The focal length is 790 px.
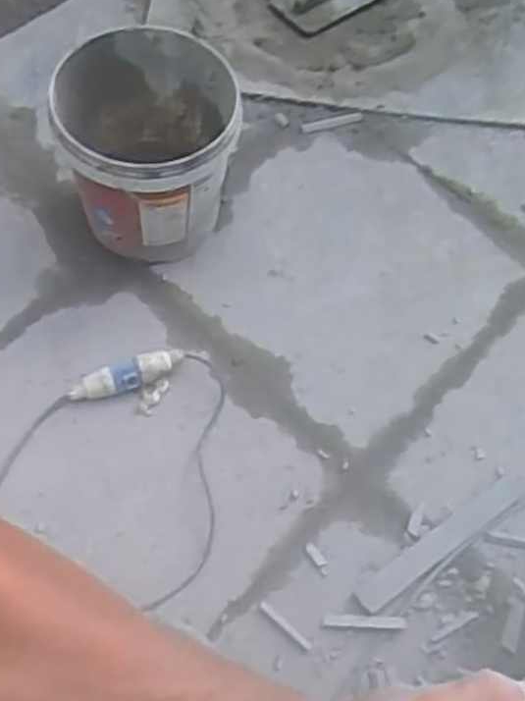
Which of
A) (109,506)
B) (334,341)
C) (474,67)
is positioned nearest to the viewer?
(109,506)

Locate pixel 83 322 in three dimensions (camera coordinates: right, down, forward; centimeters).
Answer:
(-30.1, -4.7, 131.5)

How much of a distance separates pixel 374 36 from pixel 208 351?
71.4cm

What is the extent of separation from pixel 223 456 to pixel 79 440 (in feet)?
0.747

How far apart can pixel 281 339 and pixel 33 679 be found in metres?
1.024

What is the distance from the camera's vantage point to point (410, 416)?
1.292 meters

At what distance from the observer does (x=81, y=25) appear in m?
1.541

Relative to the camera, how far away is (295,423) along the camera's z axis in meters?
1.286

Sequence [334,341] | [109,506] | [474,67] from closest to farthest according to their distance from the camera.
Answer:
[109,506]
[334,341]
[474,67]

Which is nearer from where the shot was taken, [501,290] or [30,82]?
[501,290]

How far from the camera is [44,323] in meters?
1.324

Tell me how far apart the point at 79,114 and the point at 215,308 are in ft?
1.332

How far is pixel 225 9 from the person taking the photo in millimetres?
1529

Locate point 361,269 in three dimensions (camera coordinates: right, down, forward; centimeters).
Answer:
(17.3, -14.2, 138.1)

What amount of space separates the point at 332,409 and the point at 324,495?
0.141 m

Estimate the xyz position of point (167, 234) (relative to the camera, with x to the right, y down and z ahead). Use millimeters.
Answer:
(-156, -191, 1278)

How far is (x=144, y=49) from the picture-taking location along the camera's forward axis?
119.1 centimetres

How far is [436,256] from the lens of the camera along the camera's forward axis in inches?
54.93

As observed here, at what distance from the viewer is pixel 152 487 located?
48.11 inches

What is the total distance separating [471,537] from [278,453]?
31.7 centimetres

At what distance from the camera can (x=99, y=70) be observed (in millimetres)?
1237

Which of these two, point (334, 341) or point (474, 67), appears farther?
point (474, 67)

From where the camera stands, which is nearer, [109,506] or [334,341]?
[109,506]
